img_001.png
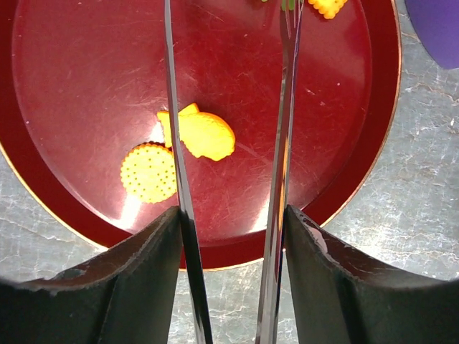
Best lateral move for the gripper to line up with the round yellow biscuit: left.
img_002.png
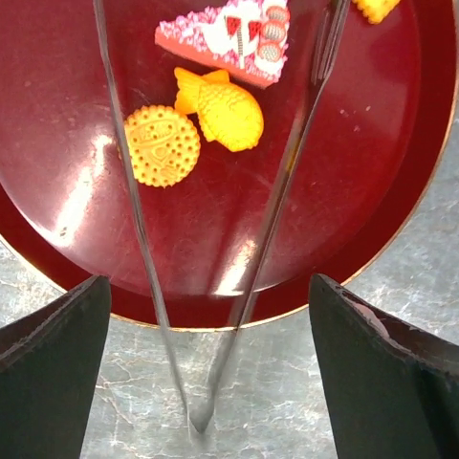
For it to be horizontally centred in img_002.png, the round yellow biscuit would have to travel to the right.
